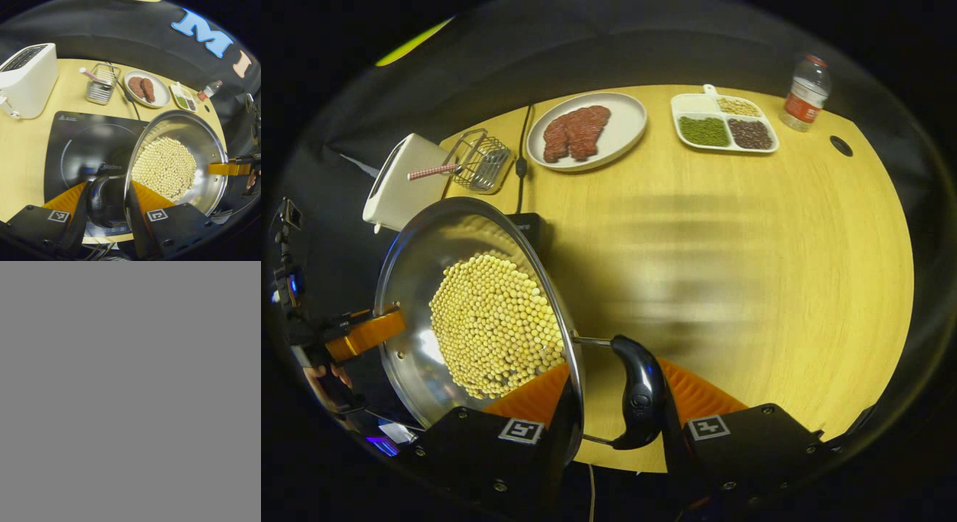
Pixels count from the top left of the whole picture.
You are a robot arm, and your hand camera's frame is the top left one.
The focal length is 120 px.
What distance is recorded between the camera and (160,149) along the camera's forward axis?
0.23m

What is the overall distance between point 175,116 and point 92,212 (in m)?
0.20

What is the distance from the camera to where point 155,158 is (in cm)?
21.6

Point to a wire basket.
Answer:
(102, 85)

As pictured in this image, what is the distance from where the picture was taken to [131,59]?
435 millimetres

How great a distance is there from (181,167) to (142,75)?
0.40 meters

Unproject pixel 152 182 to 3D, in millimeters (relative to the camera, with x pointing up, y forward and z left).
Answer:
(-107, 192, -45)

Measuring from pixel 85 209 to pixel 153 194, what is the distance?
0.07 meters

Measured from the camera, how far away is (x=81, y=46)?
32.5 centimetres

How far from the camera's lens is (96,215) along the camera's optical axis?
8.6cm

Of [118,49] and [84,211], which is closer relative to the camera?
[84,211]

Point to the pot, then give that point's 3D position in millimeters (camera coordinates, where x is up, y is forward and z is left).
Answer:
[177, 159], at (-72, 238, -107)

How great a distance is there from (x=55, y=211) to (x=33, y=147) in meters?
0.20

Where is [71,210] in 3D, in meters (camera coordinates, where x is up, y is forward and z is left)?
(-0.078, 0.065, 0.044)

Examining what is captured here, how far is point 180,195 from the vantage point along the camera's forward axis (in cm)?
21.0

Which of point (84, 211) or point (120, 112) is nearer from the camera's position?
point (84, 211)

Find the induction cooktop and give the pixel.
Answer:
(88, 152)

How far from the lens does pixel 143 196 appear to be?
101mm

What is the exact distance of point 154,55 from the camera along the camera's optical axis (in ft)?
1.37

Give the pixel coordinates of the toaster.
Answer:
[24, 81]

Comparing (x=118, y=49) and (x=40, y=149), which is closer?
(x=40, y=149)
